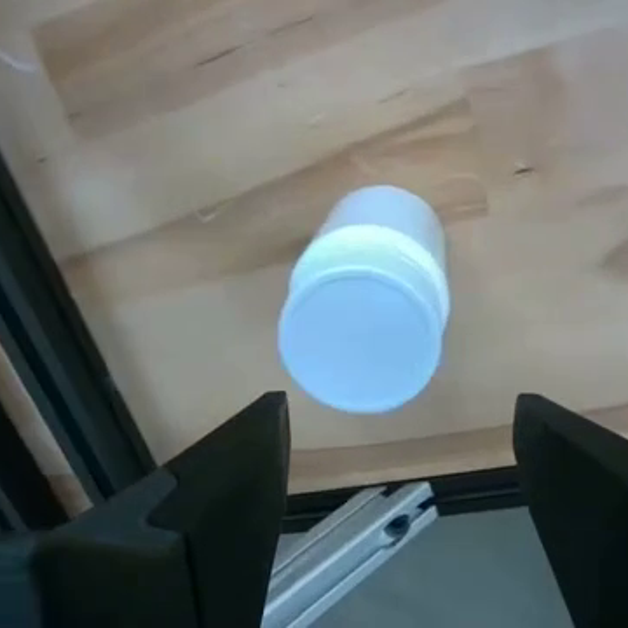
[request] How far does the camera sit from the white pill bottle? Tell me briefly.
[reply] It's 115 millimetres away.
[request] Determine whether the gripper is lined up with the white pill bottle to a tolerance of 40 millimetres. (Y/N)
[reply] Y
